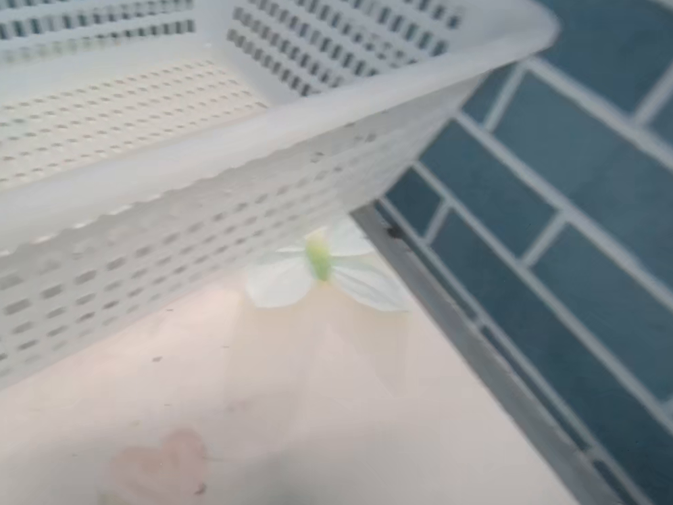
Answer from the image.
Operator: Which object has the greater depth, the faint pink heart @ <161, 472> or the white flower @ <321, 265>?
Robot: white flower
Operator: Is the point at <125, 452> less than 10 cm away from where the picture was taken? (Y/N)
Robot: N
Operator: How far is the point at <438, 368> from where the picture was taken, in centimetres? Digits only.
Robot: 23.0
